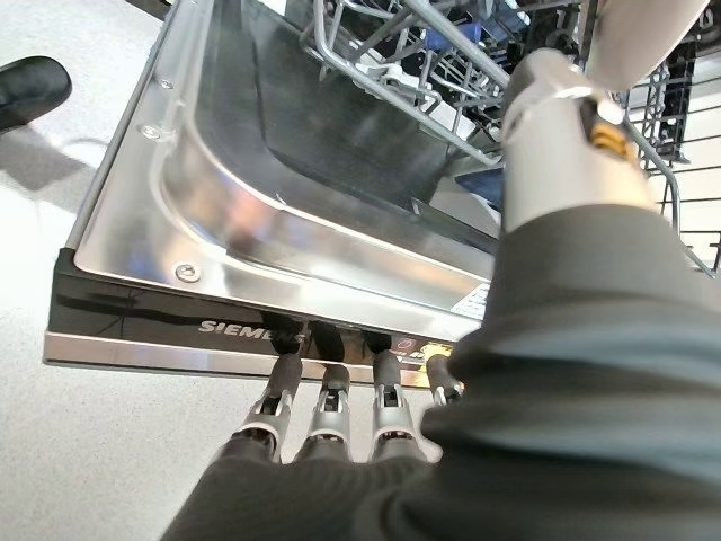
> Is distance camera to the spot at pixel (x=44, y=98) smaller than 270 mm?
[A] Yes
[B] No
B
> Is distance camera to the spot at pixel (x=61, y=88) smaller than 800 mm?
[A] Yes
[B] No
A
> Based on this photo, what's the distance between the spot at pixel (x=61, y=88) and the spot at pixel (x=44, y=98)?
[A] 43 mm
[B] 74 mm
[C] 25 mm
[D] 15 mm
C
